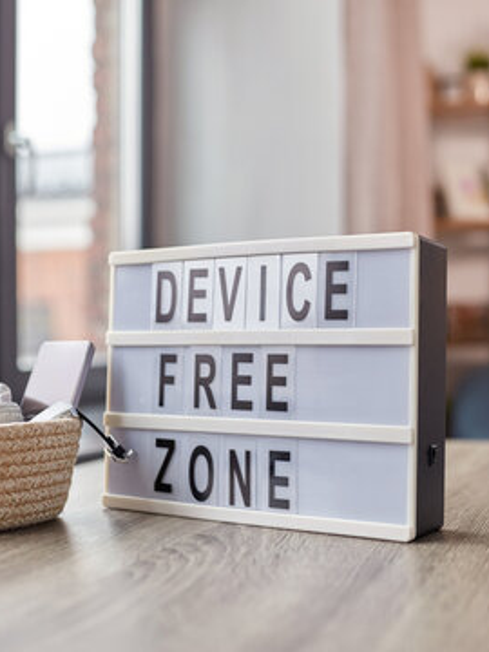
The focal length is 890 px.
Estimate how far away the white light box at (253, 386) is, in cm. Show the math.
Edges: (107, 386), (445, 386)
True size across the view ≈ 26.6 cm
Apparent size = 445 - 107 = 338 px
Distance = focal length · true size / apparent size = 890 · 26.6 / 338 = 70.0 cm
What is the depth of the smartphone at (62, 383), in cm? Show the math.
Edges: (54, 340), (30, 417)
True size across the view ≈ 7.0 cm
Apparent size = √((54 - 30)² + (417 - 340)²) = 81 px
Distance = focal length · true size / apparent size = 890 · 7.0 / 81 = 76.9 cm
